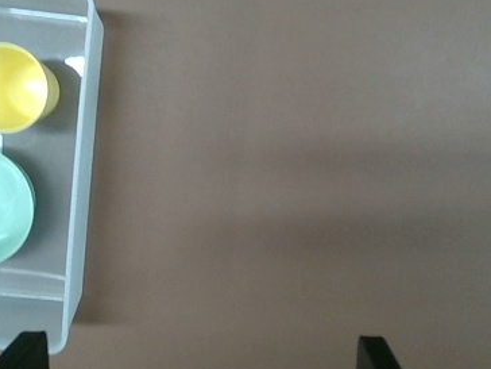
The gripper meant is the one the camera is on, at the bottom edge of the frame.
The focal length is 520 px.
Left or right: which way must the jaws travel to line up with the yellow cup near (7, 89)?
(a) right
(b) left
(b)
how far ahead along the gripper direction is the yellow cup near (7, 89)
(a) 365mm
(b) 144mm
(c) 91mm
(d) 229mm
(a)
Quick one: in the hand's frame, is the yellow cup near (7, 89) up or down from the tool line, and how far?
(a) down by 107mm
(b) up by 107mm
(b)
